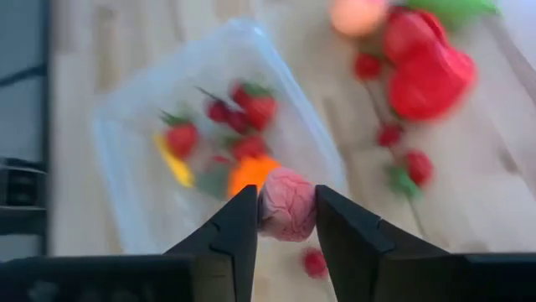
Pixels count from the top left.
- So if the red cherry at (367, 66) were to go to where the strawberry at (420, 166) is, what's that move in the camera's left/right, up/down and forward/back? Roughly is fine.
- Right: 25 millimeters, down: 89 millimeters, back: 42 millimeters
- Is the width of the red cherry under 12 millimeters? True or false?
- False
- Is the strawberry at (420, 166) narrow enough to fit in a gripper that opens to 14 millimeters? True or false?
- False
